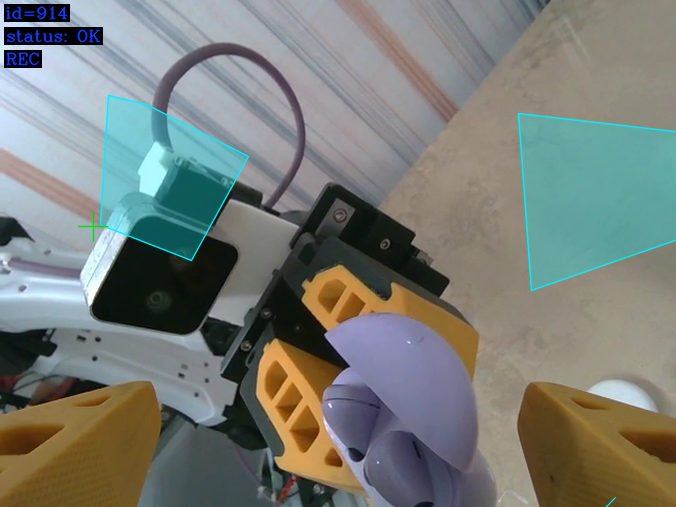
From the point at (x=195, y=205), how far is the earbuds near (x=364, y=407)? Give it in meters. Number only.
0.092
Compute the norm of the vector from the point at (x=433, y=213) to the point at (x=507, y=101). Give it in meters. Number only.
0.207
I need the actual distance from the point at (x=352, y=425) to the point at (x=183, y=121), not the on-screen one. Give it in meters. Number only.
0.664
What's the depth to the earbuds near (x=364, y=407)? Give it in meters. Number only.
0.096
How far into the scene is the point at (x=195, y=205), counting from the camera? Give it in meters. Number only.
0.146
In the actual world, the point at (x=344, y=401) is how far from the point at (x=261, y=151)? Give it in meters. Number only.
0.663
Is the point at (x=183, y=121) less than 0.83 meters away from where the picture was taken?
yes
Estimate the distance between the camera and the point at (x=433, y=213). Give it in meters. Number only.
0.620
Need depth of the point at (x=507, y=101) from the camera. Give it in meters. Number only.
0.627
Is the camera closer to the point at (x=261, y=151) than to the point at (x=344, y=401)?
no
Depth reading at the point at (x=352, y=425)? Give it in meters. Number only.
0.096
